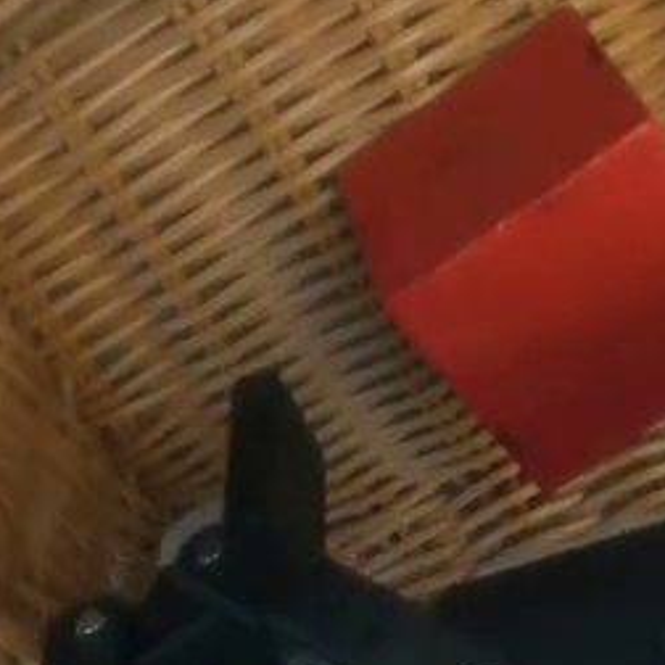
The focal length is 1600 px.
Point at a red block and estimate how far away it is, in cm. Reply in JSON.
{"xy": [550, 254], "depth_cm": 24.7}
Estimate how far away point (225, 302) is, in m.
0.301
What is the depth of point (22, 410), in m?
0.299
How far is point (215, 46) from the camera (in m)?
0.272
